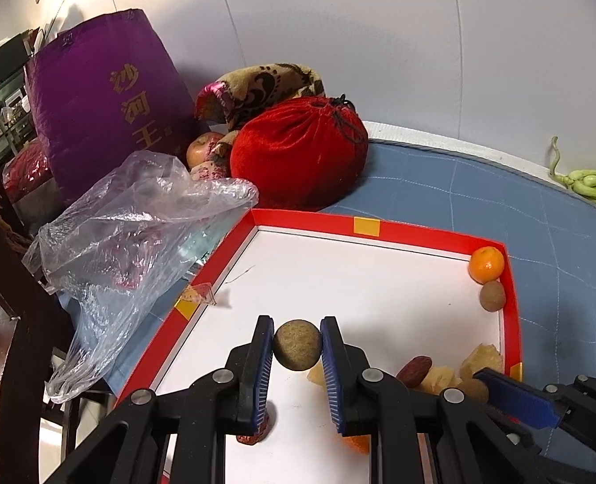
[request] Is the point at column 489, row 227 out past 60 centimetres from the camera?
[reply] no
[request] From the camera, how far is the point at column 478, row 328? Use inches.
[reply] 6.8 inches
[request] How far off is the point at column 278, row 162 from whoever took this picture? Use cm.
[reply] 28.5 centimetres
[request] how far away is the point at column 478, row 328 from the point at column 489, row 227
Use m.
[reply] 0.124 metres
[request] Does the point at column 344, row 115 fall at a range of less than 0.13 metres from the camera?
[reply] no
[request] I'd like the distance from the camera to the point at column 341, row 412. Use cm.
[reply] 6.7 centimetres
